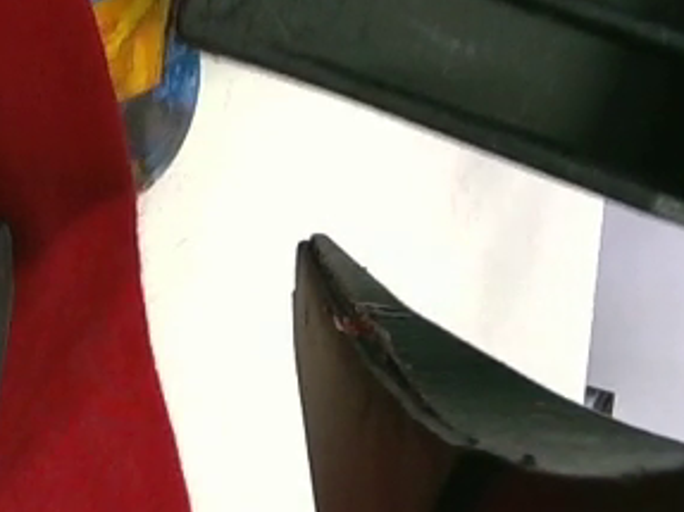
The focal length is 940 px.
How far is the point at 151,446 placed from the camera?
196 millimetres

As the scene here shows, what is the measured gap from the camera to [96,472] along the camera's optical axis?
0.182 meters

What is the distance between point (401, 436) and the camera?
0.256 ft

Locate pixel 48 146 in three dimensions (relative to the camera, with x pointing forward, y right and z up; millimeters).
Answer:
(144, -46, 17)

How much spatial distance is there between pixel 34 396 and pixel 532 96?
0.315ft

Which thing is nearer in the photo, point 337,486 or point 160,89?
point 337,486

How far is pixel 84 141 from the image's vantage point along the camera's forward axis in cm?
14.9

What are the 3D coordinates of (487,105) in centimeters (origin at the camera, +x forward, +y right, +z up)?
(14.7, 2.2, 2.3)

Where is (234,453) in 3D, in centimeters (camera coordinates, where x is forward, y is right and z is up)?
(24.1, -2.8, -4.9)

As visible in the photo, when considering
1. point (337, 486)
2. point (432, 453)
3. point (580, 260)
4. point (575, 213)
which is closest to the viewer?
point (432, 453)

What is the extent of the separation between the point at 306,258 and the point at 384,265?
0.164 meters

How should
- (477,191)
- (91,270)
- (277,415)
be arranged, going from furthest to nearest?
(477,191), (277,415), (91,270)

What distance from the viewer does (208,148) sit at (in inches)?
7.56

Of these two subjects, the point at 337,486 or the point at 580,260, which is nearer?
the point at 337,486

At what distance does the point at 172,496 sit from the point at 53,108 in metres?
0.100

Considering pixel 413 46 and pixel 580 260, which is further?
pixel 580 260

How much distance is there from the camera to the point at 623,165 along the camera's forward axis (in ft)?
0.492

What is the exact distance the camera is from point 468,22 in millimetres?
141

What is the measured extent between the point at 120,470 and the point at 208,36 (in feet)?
0.309

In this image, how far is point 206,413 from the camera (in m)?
0.222

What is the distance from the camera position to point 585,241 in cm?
55.7

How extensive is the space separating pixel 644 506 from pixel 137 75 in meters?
0.128
